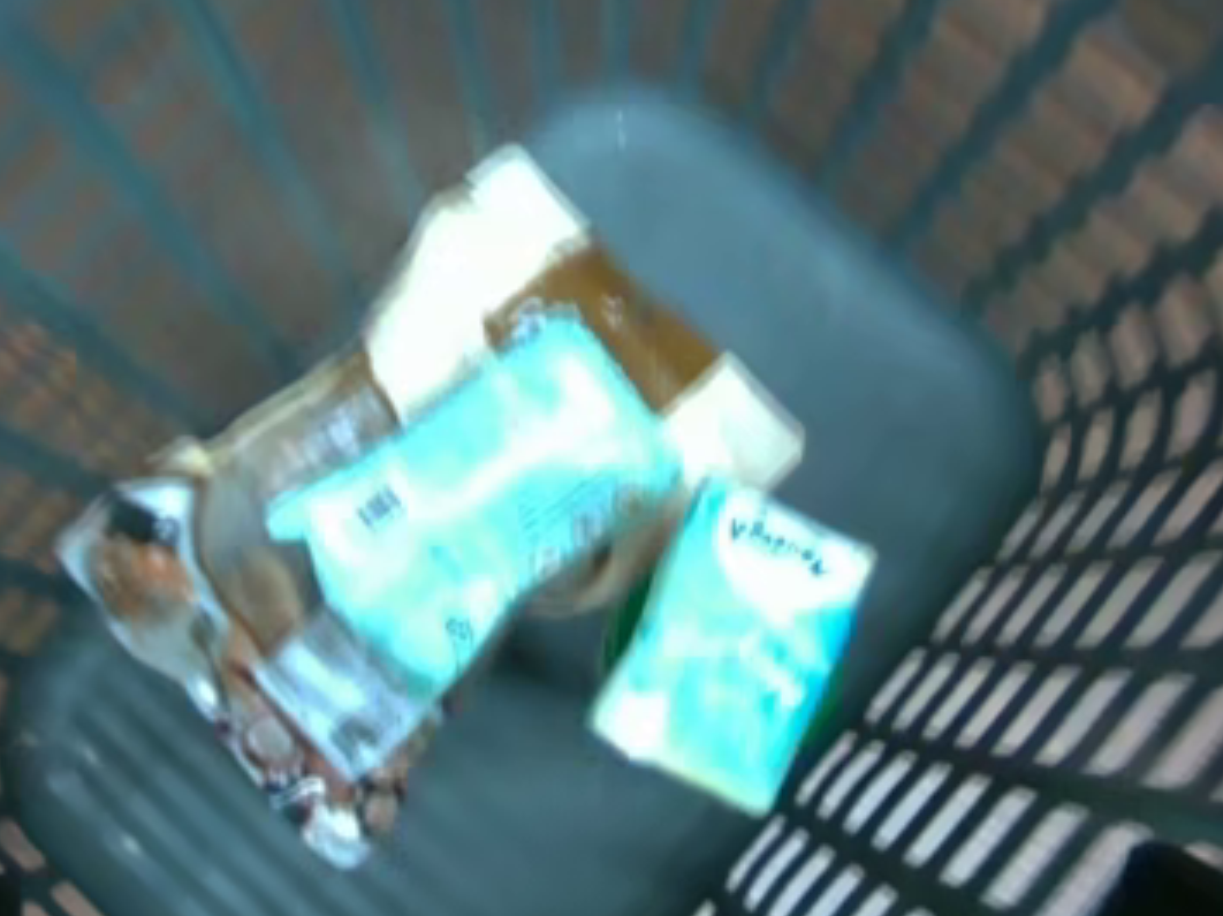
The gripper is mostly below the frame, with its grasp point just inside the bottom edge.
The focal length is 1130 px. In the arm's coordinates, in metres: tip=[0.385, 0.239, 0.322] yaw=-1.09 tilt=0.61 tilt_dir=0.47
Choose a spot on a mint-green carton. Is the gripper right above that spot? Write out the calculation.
Mint-green carton: pixel (730, 651)
Where the gripper would land: (510, 734)
Offset right in the image ≈ 0.057 m
Offset up in the image ≈ 0.028 m
Image right, in the arm's axes = (cos(yaw), sin(yaw)) = (cos(-1.09), sin(-1.09)) = (0.462, -0.887)
Image up, in the arm's axes = (-sin(yaw), cos(yaw)) = (0.887, 0.462)
Move = offset right × image right + offset up × image up = 0.057 × (0.462, -0.887) + 0.028 × (0.887, 0.462) = (0.051, -0.038) m
New position = tip + move = (0.385, 0.239) + (0.051, -0.038) = (0.436, 0.201) m
Length of the move = √(0.051² + (-0.038)²) = 0.064 m
Lined up (within 0.02 m)? 0.064 ≥ 0.02, so no
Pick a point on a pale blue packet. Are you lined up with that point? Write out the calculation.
Pale blue packet: pixel (464, 506)
Where the gripper would land: (510, 734)
Offset right in the image ≈ -0.017 m
Offset up in the image ≈ 0.076 m
Image right, in the arm's axes = (cos(yaw), sin(yaw)) = (cos(-1.09), sin(-1.09)) = (0.462, -0.887)
Image up, in the arm's axes = (-sin(yaw), cos(yaw)) = (0.887, 0.462)
Move = offset right × image right + offset up × image up = -0.017 × (0.462, -0.887) + 0.076 × (0.887, 0.462) = (0.060, 0.050) m
New position = tip + move = (0.385, 0.239) + (0.060, 0.050) = (0.445, 0.289) m
Length of the move = √(0.060² + 0.050²) = 0.078 m
Lined up (within 0.02 m)? 0.078 ≥ 0.02, so no
